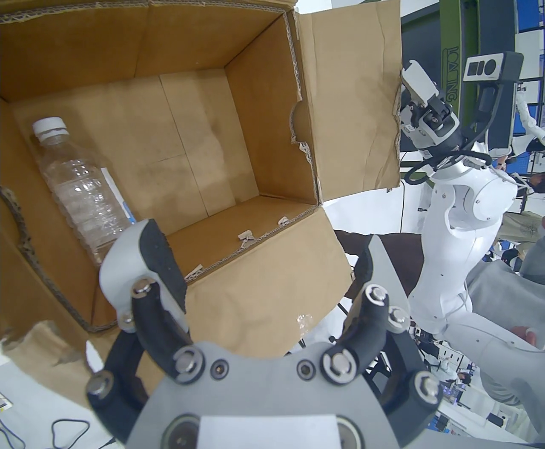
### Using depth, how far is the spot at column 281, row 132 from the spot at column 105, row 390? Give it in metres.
0.307 m.

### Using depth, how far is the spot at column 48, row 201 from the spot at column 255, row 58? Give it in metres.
0.299 m.

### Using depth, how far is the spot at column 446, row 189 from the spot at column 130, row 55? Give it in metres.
0.467 m.

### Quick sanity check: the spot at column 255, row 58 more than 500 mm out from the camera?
No.

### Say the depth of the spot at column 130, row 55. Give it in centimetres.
20.2 cm.

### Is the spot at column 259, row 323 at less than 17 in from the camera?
Yes.

